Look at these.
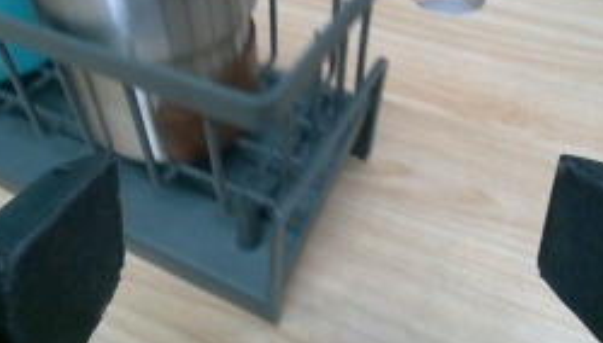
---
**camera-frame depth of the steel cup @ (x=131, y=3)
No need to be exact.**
5 inches

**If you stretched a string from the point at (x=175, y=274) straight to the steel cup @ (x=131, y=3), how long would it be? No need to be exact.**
4 inches

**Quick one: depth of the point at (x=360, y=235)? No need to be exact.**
9 inches

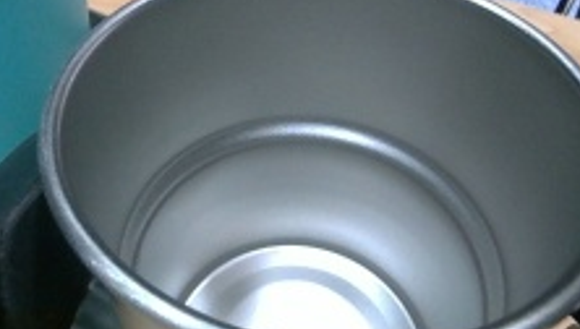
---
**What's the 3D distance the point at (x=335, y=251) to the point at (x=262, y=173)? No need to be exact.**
1 inch

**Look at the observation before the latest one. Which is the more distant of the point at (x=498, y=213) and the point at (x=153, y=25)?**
the point at (x=498, y=213)

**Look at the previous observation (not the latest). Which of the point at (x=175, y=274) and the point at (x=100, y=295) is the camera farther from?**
the point at (x=175, y=274)

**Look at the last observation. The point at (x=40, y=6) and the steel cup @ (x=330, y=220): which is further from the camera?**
the steel cup @ (x=330, y=220)

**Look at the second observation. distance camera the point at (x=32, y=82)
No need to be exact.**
4 inches

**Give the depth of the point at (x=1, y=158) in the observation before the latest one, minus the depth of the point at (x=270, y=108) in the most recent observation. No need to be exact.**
4 inches

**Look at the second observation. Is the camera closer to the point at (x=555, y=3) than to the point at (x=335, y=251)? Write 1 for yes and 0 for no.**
0

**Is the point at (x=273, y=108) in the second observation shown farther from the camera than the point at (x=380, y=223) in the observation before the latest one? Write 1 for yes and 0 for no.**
0

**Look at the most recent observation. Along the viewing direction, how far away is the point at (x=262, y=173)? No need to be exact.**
5 inches

